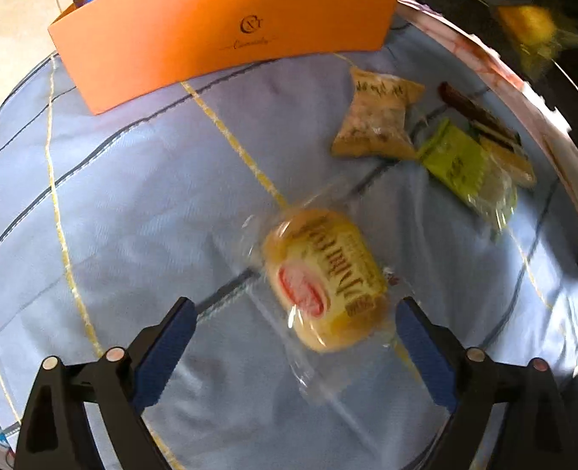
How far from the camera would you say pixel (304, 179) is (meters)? Approx. 0.176 meters.
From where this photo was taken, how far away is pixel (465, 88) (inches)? Approx. 9.7 inches.
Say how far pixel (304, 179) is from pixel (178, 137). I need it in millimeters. Approx. 105 millimeters.
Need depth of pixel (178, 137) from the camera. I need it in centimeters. Approx. 18.3 centimeters.
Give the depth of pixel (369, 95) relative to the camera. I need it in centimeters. Approx. 18.0 centimeters.
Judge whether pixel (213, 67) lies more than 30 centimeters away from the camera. No.
